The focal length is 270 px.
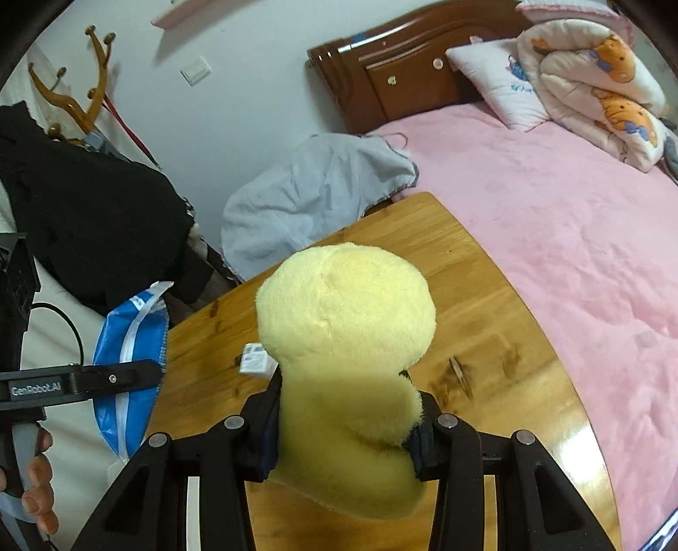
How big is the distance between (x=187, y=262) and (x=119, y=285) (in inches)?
8.22

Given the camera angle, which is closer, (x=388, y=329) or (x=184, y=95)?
(x=388, y=329)

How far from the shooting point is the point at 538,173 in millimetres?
469

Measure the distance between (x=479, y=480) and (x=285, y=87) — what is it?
1007 mm

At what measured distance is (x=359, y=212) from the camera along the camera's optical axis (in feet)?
2.070

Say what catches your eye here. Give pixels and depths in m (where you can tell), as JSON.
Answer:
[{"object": "small white box", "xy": [256, 360], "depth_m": 0.303}, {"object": "wipe pack", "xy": [147, 336]}, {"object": "grey cloth", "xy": [312, 198], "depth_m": 0.660}, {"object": "plush toy", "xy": [347, 342], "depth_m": 0.084}, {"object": "dark garment", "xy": [90, 220]}, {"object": "bed", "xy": [578, 237]}]

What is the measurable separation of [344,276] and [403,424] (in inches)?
2.05

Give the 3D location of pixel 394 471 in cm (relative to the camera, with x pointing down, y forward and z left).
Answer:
(5.9, 6.4, -1.7)

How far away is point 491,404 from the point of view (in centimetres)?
19.6

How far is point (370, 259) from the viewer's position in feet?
0.319

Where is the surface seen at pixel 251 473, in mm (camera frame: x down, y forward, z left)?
(55, 57, 25)

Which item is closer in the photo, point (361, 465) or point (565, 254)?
point (361, 465)

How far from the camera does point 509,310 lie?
24.1 centimetres

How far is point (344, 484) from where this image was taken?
0.212 feet

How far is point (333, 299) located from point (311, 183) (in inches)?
24.67

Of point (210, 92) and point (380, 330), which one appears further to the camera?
point (210, 92)

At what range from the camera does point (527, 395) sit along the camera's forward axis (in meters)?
0.185

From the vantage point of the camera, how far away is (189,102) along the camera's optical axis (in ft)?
2.212
